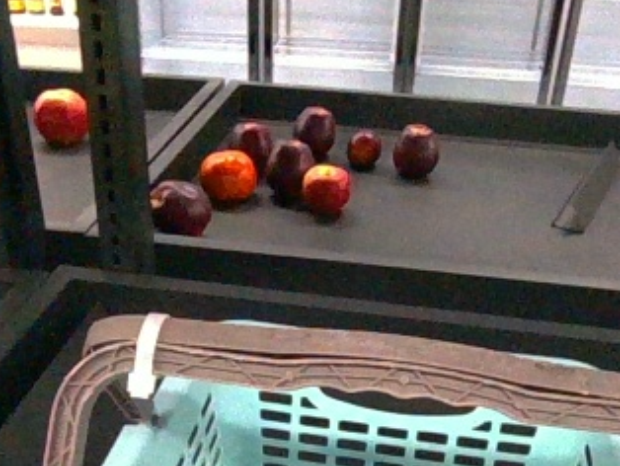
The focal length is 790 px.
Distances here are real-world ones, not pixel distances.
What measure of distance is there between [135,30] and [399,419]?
481 mm

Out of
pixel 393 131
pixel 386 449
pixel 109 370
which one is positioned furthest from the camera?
pixel 393 131

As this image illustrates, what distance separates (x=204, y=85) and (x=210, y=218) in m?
0.547

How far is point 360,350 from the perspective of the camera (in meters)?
0.312

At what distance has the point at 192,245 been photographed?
36.88 inches

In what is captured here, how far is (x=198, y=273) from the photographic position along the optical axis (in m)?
0.944

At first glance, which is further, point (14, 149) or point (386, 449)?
point (14, 149)

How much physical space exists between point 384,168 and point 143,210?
619mm

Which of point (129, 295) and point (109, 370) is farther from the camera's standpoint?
point (129, 295)

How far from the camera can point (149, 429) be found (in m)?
0.434

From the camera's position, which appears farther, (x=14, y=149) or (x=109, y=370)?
(x=14, y=149)

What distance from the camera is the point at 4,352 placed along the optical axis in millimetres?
713

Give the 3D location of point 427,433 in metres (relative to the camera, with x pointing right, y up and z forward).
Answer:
(0.080, -0.137, 0.527)

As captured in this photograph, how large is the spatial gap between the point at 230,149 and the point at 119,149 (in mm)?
524

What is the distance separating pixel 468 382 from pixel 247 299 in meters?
0.524

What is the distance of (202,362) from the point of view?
12.53 inches

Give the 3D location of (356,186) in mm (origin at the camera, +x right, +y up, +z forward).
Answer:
(77, 73, 1325)

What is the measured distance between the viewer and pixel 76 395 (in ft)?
1.058

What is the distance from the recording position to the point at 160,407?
1.485 feet

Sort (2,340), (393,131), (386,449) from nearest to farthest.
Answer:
1. (386,449)
2. (2,340)
3. (393,131)

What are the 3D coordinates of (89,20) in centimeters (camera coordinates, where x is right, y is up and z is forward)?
(-20.2, 19.2, 75.6)

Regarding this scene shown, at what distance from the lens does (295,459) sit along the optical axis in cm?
54.7

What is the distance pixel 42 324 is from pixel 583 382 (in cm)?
60.3
